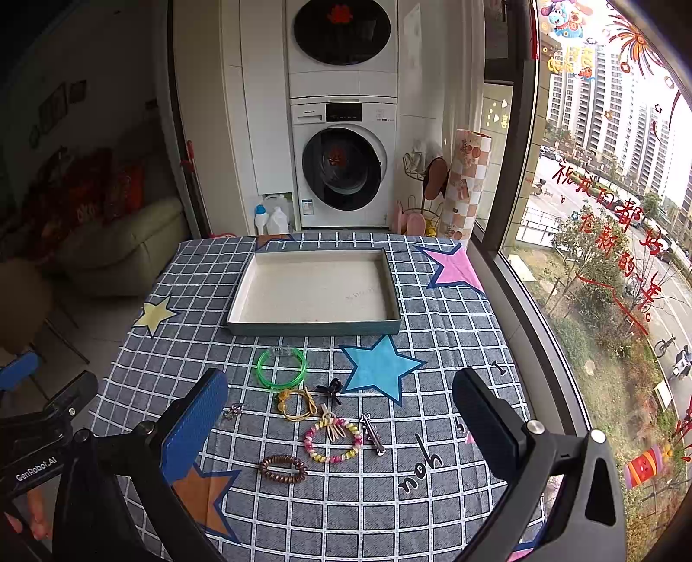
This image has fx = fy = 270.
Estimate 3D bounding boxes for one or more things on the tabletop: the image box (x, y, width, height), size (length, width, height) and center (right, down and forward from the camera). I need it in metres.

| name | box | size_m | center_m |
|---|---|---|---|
| beaded bracelet | [258, 455, 49, 29] | [0.057, 0.037, 0.017] | [-0.077, 0.231, 0.262] |
| shallow rectangular box | [227, 249, 174, 87] | [0.309, 0.226, 0.035] | [-0.060, 0.011, 0.504] |

